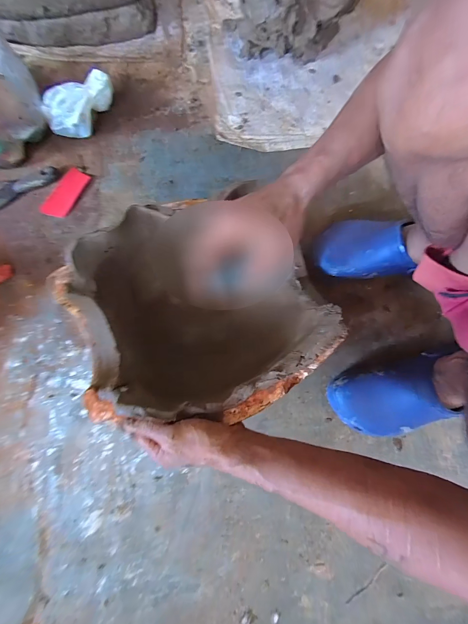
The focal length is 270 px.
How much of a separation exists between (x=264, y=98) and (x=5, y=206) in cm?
57.5

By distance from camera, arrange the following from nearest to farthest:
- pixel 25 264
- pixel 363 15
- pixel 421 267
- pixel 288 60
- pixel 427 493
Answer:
pixel 427 493 < pixel 421 267 < pixel 25 264 < pixel 288 60 < pixel 363 15

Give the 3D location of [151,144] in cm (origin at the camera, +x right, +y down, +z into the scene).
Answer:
(-17.1, -34.9, 56.5)

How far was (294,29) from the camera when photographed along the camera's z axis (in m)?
0.52

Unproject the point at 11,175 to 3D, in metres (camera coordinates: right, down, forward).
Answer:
(-0.443, -0.272, 0.541)

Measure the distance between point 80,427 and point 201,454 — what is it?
28.2cm

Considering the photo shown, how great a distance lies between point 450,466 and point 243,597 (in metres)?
0.39

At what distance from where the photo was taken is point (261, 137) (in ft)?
1.86

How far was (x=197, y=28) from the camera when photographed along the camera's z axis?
627 mm

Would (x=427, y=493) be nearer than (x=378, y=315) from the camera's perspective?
Yes

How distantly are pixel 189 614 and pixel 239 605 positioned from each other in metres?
0.07

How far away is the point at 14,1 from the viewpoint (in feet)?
1.75

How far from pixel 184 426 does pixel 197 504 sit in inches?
9.06

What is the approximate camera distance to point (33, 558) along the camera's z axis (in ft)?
1.39

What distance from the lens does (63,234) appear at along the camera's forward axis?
1.721 ft

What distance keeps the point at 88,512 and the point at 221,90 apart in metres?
0.84

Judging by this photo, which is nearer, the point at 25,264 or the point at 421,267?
the point at 421,267

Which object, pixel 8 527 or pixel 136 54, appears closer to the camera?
pixel 8 527

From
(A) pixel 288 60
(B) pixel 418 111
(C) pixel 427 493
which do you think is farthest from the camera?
(A) pixel 288 60

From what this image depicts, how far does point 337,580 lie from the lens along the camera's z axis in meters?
0.42

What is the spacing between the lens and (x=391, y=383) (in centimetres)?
41.9

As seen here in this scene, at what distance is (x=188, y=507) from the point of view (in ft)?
1.44

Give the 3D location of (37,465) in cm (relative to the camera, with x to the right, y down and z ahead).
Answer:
(-32.5, 25.4, 44.9)
